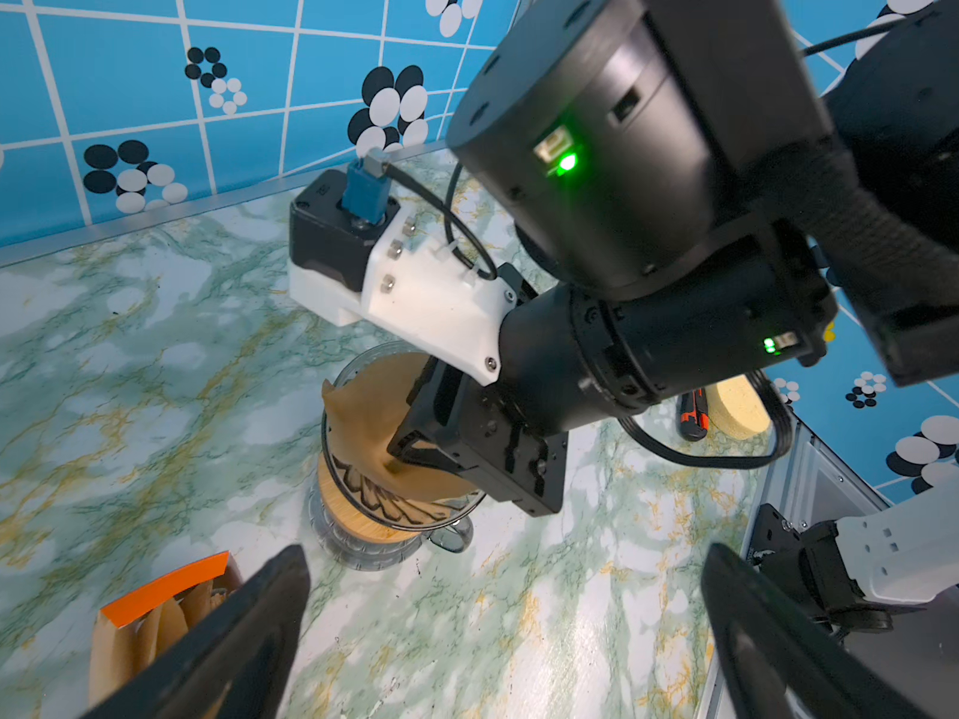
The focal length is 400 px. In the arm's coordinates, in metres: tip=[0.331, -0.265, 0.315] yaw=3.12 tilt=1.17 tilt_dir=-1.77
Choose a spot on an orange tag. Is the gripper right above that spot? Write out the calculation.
Orange tag: pixel (124, 610)
Where the gripper would land: (351, 644)
Offset right in the image ≈ -0.120 m
Offset up in the image ≈ 0.006 m
Image right, in the arm's axes = (cos(yaw), sin(yaw)) = (cos(3.12), sin(3.12)) = (-1.000, 0.022)
Image up, in the arm's axes = (-sin(yaw), cos(yaw)) = (-0.022, -1.000)
Move = offset right × image right + offset up × image up = -0.120 × (-1.000, 0.022) + 0.006 × (-0.022, -1.000) = (0.120, -0.009) m
New position = tip + move = (0.331, -0.265) + (0.120, -0.009) = (0.451, -0.274) m
Distance to move = √(0.120² + (-0.009)²) = 0.120 m
Lined up (within 0.02 m)? 0.120 ≥ 0.02, so no
